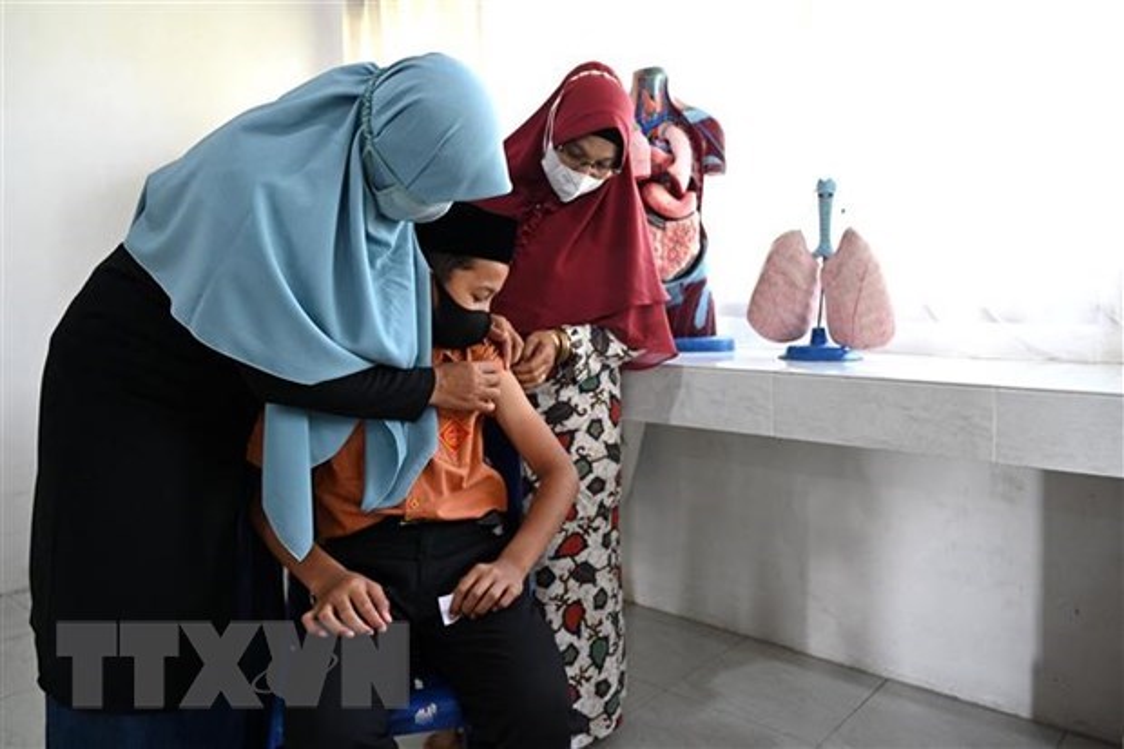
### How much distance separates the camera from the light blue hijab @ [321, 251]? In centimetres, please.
195.5

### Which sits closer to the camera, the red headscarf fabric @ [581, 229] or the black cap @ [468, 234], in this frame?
black cap

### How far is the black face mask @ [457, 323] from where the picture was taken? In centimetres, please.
226.0

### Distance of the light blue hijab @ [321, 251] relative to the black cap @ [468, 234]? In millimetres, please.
394

